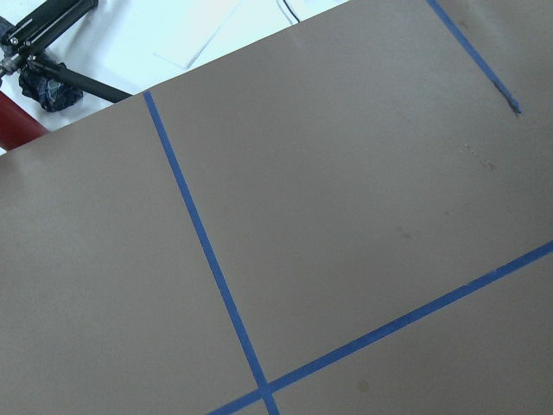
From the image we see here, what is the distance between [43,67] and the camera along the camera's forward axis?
61.8 cm

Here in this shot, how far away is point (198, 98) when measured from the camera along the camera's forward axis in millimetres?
529

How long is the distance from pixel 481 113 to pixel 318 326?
0.319 meters

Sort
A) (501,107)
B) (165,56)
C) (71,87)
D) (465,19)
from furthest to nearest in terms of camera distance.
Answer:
(165,56), (71,87), (465,19), (501,107)

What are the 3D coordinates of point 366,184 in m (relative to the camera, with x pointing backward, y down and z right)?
(-0.468, -0.029, 0.104)

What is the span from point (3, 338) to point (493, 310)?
53.2cm

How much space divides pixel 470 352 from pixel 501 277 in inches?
3.34

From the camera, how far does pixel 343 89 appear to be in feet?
1.680

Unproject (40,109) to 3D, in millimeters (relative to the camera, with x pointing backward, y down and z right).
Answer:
(-653, -164, -386)

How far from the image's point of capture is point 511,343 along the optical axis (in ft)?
1.307

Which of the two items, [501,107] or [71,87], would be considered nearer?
[501,107]

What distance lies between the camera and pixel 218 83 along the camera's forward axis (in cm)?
53.4

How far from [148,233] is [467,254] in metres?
0.360

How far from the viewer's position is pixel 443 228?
44.2 cm

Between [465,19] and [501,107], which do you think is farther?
[465,19]

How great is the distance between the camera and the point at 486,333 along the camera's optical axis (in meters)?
0.404

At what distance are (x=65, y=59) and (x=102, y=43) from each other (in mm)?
70

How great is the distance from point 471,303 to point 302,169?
233 mm

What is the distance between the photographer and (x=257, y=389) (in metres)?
0.407

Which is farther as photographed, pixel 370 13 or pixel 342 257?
pixel 370 13

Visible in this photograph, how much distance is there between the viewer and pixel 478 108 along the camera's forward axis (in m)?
0.485

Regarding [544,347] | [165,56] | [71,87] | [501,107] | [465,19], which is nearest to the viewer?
[544,347]

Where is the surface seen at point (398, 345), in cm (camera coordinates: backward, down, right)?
(-40.8, 13.8, 12.4)
